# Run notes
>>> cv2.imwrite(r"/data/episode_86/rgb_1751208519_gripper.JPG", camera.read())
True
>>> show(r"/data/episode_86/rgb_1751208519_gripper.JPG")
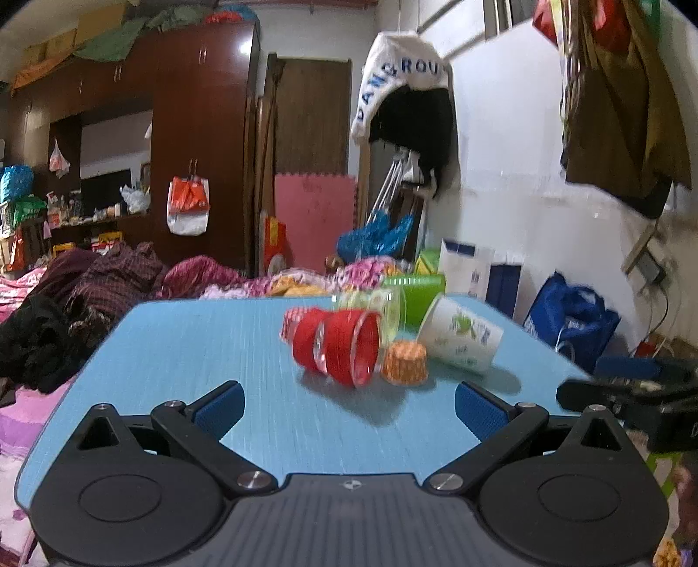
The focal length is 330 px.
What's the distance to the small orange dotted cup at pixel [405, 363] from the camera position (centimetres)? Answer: 28 cm
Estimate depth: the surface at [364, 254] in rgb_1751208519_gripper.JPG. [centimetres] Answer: 151 cm
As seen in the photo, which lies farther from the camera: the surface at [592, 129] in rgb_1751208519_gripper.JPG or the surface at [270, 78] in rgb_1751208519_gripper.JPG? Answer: the surface at [270, 78] in rgb_1751208519_gripper.JPG
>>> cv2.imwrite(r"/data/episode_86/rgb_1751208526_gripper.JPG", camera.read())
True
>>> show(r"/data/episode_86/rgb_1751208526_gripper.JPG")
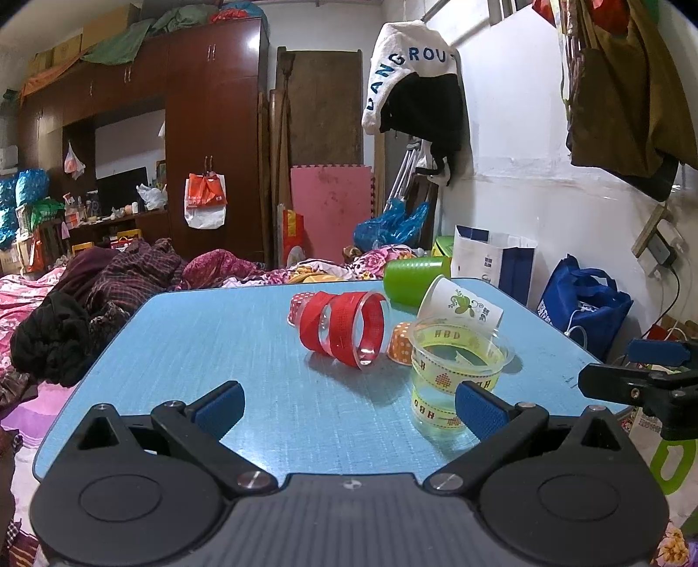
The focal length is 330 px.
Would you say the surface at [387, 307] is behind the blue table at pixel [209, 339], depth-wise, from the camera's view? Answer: yes
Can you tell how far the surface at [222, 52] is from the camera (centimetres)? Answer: 170 cm
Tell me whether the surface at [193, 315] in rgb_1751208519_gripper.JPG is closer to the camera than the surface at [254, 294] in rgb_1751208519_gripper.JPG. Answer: yes
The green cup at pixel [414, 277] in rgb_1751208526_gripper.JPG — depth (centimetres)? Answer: 40 cm
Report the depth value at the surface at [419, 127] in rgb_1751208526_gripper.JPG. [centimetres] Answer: 115 cm
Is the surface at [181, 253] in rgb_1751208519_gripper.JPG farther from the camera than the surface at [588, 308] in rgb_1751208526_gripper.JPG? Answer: yes
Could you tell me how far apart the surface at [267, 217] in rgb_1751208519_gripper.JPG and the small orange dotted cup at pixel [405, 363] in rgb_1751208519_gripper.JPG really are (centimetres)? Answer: 233 cm
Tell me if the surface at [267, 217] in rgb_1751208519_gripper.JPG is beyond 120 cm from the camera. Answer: yes
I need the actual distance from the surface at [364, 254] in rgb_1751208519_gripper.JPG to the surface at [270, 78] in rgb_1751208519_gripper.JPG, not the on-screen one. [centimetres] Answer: 205 cm
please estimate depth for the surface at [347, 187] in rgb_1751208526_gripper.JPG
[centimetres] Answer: 265 cm
